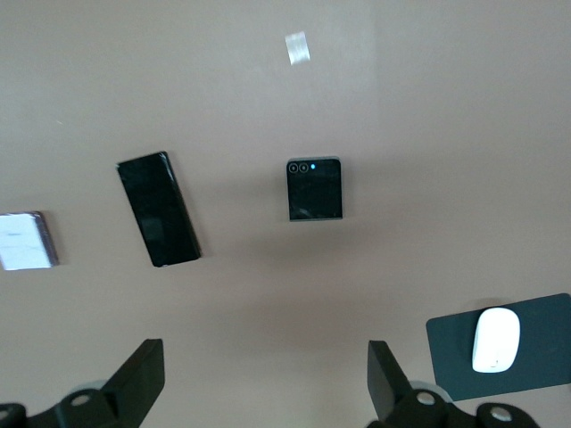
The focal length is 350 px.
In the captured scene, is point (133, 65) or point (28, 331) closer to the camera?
point (133, 65)

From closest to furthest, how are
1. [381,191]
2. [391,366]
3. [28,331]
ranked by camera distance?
[391,366] < [381,191] < [28,331]

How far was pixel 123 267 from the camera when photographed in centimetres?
51.9

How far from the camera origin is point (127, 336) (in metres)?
0.56

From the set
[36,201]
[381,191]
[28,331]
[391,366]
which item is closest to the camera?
[391,366]

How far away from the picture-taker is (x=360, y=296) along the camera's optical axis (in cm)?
51.0

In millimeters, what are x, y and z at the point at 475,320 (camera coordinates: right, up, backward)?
(277, -152, -509)

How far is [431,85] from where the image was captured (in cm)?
42.0

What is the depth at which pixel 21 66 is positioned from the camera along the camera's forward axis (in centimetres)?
43.8

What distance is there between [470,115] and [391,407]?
1.362 feet

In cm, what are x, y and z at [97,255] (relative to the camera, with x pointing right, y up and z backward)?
(-28.6, -5.6, -51.5)

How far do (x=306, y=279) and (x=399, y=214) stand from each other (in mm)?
161

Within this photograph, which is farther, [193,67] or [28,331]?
[28,331]

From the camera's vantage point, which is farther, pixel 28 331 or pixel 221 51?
pixel 28 331

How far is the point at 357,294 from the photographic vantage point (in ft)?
1.67

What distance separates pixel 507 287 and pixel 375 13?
0.41 metres

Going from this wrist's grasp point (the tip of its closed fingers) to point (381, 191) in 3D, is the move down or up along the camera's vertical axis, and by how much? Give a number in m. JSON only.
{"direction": "up", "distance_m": 0.098}

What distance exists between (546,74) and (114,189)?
0.57 metres

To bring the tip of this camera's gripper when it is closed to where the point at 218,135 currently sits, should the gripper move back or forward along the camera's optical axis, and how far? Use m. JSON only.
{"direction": "forward", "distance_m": 0.288}

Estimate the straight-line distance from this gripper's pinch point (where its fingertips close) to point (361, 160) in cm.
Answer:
33.6

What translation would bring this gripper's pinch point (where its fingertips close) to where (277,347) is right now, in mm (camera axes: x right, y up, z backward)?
(-6, -143, -381)

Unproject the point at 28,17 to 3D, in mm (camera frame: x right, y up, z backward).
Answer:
(-316, 245, -420)

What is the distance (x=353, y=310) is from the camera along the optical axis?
0.52 metres

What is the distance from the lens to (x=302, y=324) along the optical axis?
20.87 inches

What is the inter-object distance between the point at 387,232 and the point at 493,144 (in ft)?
0.57

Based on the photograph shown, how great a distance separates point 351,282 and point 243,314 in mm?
172

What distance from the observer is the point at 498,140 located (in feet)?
1.43
